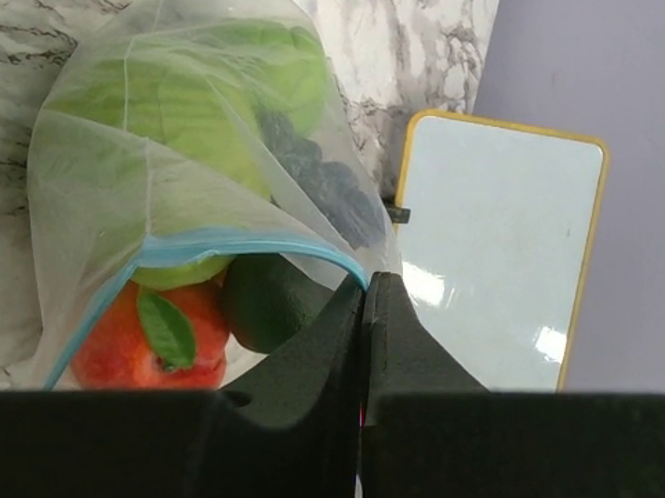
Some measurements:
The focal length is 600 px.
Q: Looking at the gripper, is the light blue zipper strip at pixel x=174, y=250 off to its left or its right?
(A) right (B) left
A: B
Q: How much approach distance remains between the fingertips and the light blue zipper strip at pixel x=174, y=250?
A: 1.0 centimeters.
